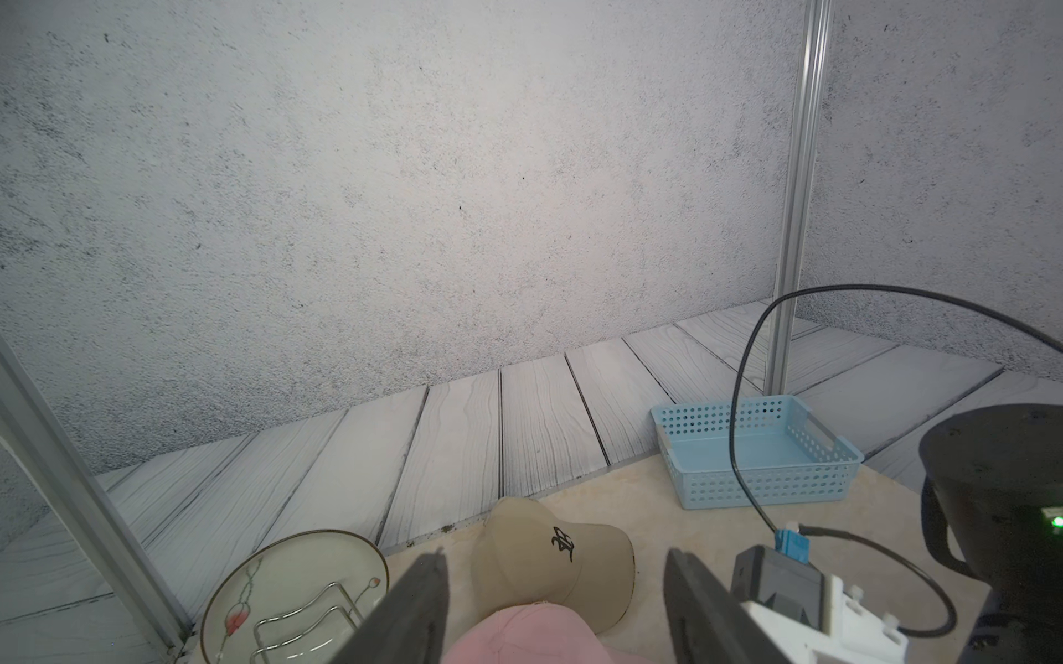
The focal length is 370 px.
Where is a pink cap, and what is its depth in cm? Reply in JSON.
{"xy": [537, 632], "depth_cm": 37.3}
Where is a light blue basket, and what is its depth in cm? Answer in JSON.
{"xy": [784, 441], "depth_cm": 72.0}
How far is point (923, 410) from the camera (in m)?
0.623
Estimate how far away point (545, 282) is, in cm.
65.2
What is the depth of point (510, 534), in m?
0.485
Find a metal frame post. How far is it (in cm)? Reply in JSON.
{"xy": [803, 107], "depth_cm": 67.9}
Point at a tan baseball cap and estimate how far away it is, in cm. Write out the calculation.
Location: (540, 559)
Opposite edges: (472, 553), (634, 575)
Size in the image = sqrt((634 - 472)^2 + (575 - 553)^2) = 163 px
True size: about 22.7 cm
Depth = focal length * true size / size in the image = 370 * 22.7 / 163 = 51.5 cm
